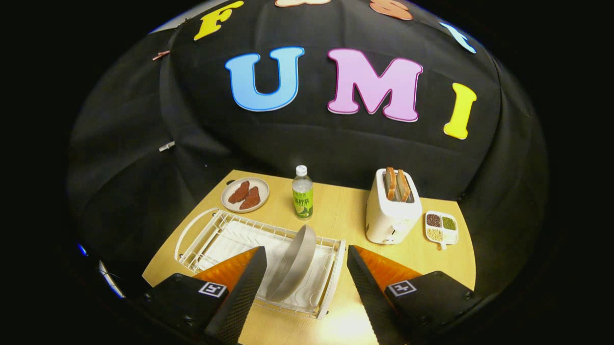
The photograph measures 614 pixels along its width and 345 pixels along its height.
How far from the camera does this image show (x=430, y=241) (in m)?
0.385

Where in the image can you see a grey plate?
(295, 263)

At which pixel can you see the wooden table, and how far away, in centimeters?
[346, 216], 52.5 centimeters

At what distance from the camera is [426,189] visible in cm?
66.3

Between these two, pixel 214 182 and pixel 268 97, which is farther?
pixel 214 182

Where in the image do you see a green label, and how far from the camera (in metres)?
(302, 198), 0.459 metres

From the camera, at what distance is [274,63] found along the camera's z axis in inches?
18.76

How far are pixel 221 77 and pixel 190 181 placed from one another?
28.00 inches

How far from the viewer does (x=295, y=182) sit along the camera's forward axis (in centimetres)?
45.3

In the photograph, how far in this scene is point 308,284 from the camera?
0.317 metres

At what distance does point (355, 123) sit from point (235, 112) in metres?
0.491

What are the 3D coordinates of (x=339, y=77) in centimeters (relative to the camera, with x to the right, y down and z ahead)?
(10.7, -37.7, 47.9)

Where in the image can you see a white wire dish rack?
(219,235)

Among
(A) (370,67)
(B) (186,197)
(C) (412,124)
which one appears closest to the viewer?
(A) (370,67)

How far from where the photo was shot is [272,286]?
31.0cm

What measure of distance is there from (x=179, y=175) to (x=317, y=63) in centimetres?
97.0

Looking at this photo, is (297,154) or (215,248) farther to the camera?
(297,154)

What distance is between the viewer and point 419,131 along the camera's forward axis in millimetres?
526

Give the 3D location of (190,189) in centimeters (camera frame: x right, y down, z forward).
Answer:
(-74.2, 11.2, 87.5)

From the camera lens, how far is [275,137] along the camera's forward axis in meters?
0.667

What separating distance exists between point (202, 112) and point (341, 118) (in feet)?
2.108
